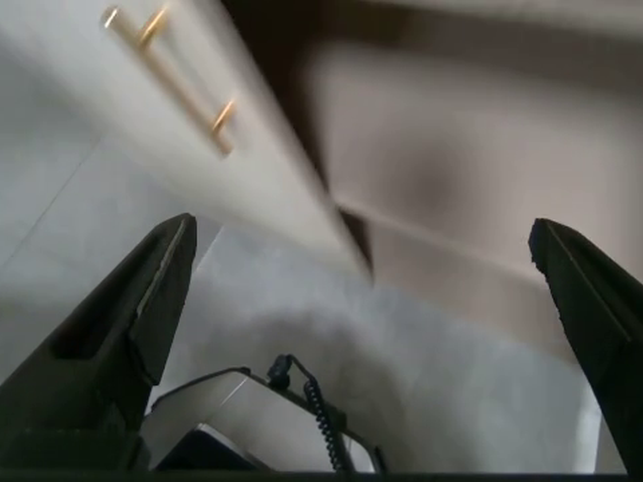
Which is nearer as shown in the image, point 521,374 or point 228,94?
point 228,94

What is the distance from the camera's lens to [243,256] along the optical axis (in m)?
0.986

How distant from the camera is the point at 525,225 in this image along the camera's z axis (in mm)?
429

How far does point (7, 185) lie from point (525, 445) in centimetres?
86.0

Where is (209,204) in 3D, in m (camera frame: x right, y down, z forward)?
(-0.205, -0.068, 0.814)

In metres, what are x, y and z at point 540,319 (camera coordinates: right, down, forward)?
(0.325, 0.117, 0.639)

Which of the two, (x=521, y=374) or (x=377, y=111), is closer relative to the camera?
(x=377, y=111)

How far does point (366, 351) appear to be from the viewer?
2.705 feet

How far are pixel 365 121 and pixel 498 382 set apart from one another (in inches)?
19.49

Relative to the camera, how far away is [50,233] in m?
0.696

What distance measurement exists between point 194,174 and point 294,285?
35.0cm

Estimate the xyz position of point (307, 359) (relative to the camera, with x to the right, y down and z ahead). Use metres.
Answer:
(-0.027, 0.232, 0.859)

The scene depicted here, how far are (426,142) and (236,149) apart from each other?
21.4 cm

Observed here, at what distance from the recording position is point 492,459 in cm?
68.8

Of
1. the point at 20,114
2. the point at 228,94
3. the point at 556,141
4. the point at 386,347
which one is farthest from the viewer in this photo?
the point at 386,347

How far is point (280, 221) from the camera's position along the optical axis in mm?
664

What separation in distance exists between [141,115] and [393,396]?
60.3 centimetres

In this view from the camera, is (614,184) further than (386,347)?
No

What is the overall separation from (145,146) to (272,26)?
0.835 ft

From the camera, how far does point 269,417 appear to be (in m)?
0.597

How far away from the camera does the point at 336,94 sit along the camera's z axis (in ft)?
1.830

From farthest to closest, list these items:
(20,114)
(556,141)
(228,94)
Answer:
(20,114) → (556,141) → (228,94)

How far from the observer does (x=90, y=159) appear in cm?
70.4
